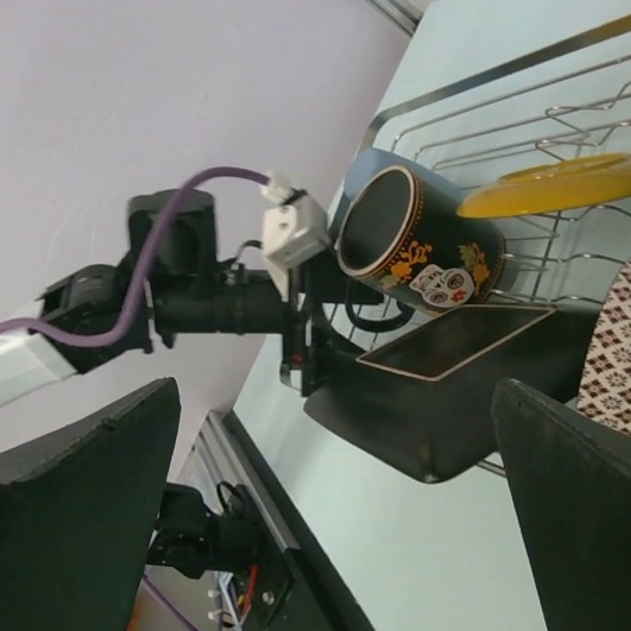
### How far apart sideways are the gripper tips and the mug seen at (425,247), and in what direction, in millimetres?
75 right

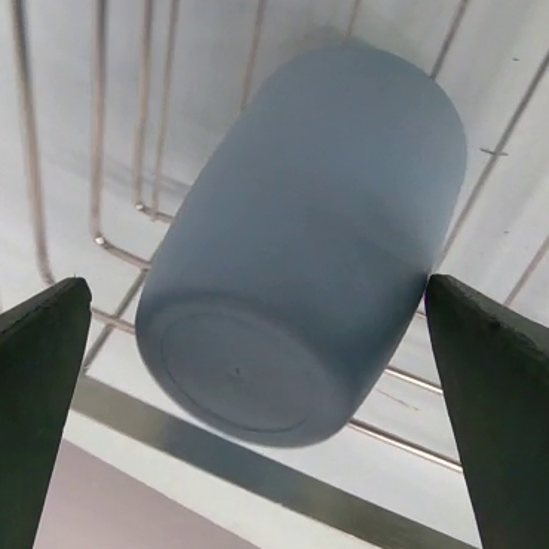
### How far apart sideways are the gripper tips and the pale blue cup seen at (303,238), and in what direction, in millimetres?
10 right

